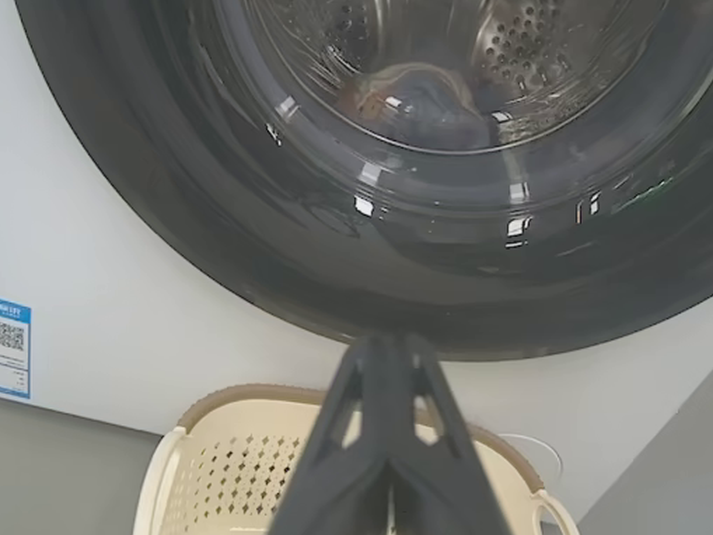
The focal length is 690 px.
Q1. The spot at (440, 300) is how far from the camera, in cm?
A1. Close to 43.0 cm.

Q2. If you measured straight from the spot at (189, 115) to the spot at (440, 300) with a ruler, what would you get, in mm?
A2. Somewhere around 184 mm.

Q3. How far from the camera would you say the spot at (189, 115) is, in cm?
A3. That's 38.4 cm.

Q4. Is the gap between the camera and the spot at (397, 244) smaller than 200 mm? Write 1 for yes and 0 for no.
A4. 0

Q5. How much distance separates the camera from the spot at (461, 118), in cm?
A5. The depth is 42.4 cm.

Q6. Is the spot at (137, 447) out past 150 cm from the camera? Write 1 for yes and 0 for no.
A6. 0

